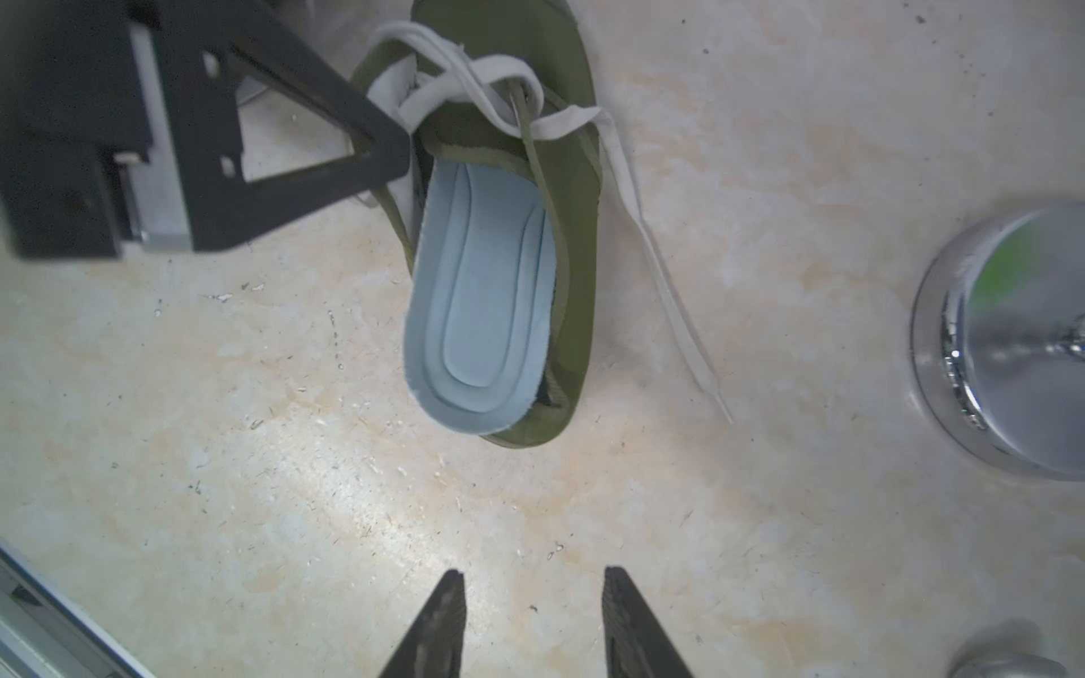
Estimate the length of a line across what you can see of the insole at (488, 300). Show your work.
Real size ≈ 5.9 cm
Opposite edges: (413, 289), (551, 310)
Size in the image = sqrt((551 - 413)^2 + (310 - 289)^2) = 140 px
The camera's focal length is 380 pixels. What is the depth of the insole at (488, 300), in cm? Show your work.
Depth = focal length * real size / size in the image = 380 * 5.9 / 140 = 16.0 cm
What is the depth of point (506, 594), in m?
0.226
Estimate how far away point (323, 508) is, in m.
0.232
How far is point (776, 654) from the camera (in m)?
0.222
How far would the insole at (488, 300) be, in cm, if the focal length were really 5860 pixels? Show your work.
Depth = focal length * real size / size in the image = 5860 * 5.9 / 140 = 247.0 cm
